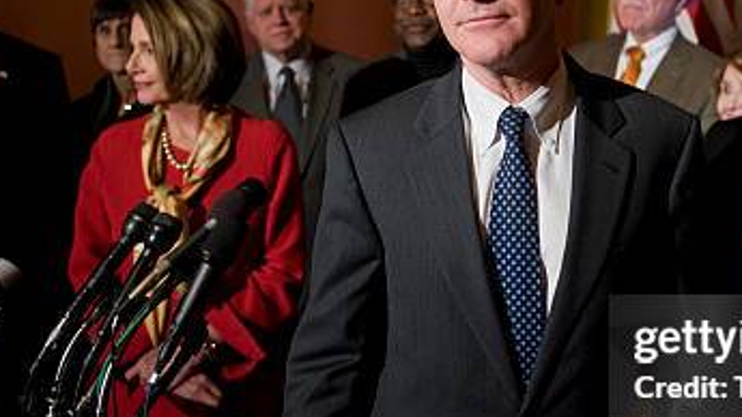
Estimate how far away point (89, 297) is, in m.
1.303
